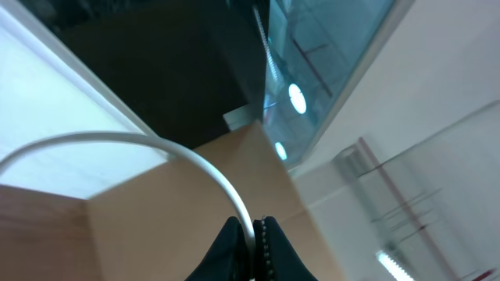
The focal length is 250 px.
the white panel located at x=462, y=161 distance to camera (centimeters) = 228
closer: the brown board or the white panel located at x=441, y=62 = brown board
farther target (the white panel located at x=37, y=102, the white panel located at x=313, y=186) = white panel located at x=313, y=186
